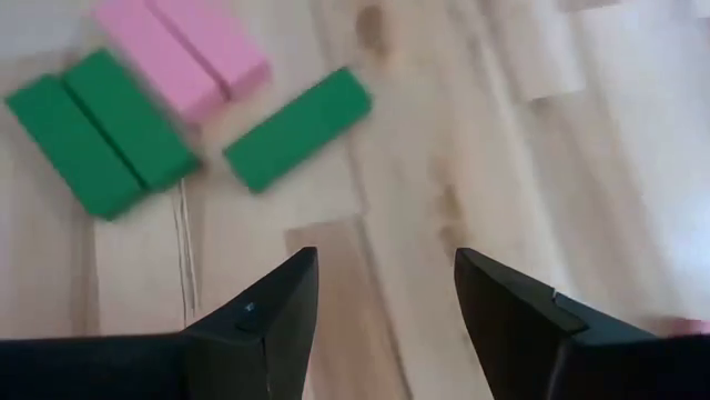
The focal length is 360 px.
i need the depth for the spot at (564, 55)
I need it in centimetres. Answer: Looks like 20.3 cm.
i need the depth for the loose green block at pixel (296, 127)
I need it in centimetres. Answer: Looks like 17.1 cm.
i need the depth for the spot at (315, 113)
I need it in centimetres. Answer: Looks like 17.3 cm.
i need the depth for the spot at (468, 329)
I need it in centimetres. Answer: Looks like 9.7 cm.
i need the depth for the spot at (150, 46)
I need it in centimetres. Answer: Looks like 17.3 cm.
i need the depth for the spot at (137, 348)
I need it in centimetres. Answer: Looks like 3.5 cm.
